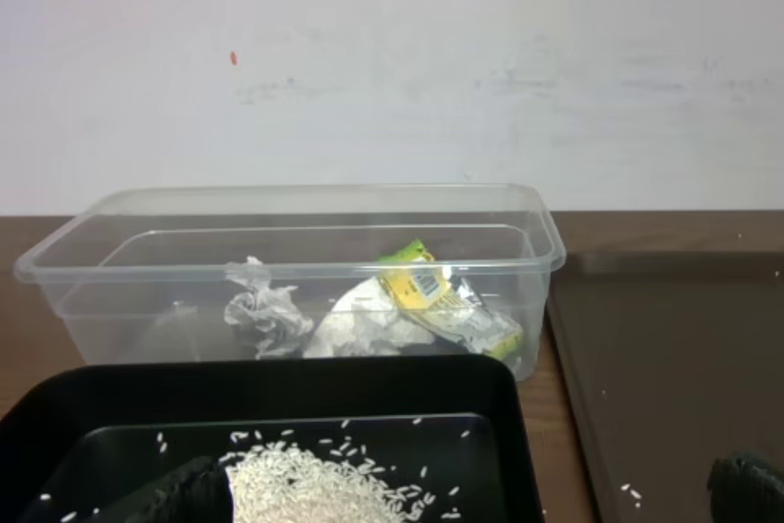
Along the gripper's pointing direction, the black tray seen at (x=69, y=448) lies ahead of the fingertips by 6.5 inches.
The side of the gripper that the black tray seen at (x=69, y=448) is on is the left.
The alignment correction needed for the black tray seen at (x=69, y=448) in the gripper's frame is 9.2 inches to the left and 5.7 inches down.
